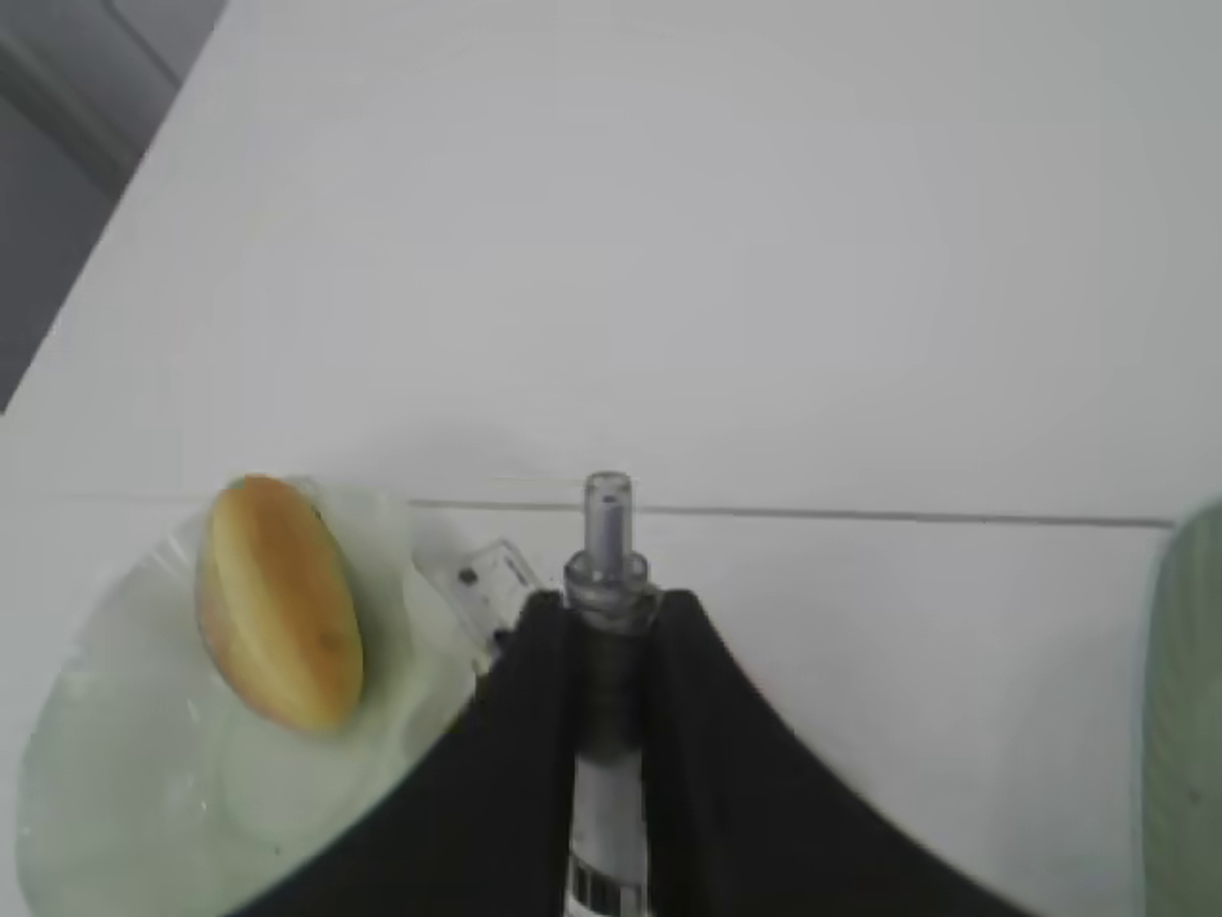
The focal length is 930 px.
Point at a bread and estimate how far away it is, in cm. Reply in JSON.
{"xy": [279, 602], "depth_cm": 40.6}
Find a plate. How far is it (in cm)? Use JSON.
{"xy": [115, 805], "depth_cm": 43.1}
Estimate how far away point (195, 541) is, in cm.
46.3
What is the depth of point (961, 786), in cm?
32.9
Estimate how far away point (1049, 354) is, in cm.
39.8
